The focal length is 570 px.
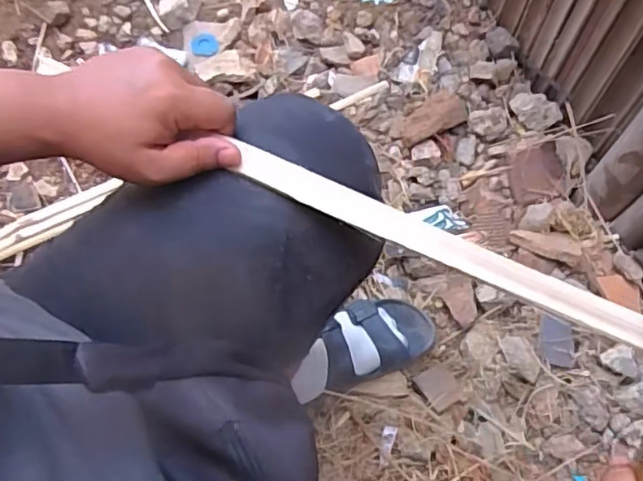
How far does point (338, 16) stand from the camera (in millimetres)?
948

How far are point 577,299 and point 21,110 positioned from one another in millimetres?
385

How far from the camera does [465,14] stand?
0.929m

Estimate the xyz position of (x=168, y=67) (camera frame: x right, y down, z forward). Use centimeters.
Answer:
(-10.1, -11.4, 39.2)

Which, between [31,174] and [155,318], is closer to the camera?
[155,318]

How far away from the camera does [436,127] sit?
853 mm

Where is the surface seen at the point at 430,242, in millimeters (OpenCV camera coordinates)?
(76, 2, 393)

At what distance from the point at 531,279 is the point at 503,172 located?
0.489m

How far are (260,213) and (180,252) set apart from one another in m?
0.065

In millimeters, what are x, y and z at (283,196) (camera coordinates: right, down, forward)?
(-27, -31, 414)

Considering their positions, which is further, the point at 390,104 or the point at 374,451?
the point at 390,104

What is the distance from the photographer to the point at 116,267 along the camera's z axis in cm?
43.1

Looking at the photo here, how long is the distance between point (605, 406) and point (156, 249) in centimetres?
60.9

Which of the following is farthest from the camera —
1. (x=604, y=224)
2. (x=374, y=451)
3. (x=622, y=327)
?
(x=604, y=224)

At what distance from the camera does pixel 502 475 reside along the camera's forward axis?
0.670 m

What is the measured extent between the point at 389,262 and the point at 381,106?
0.832 feet

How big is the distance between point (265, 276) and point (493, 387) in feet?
1.469

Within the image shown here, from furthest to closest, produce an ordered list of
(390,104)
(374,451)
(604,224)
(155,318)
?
(390,104), (604,224), (374,451), (155,318)

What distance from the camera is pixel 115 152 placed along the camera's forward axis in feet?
1.291

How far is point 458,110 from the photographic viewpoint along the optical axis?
0.849 meters

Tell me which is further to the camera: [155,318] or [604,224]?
[604,224]

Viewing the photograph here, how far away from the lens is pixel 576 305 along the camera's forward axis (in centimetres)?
37.6

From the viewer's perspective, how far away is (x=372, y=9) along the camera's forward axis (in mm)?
950
